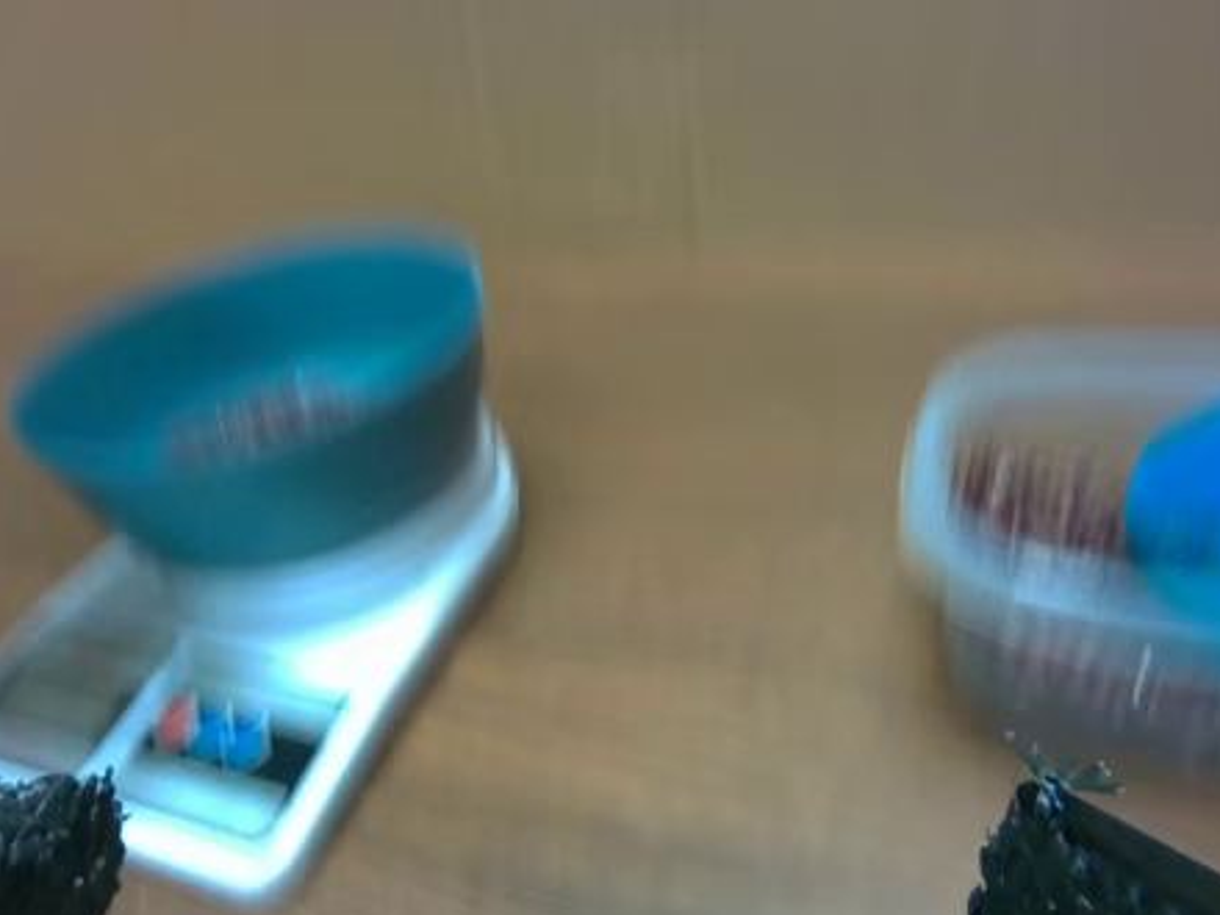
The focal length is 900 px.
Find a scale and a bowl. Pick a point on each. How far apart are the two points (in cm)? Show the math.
Scale: at (223, 683), depth: about 29.7 cm
Bowl: at (234, 486), depth: about 25.9 cm
Gap across the image: about 6.7 cm
Depth gap = 29.7 - 25.9 = 3.8 cm
Straight-line distance = sqrt(gap across the image^2 + depth gap^2) = sqrt(6.7^2 + 3.8^2) = 7.7 cm
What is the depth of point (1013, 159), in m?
0.509
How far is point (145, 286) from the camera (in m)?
0.706
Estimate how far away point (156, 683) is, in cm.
30.2
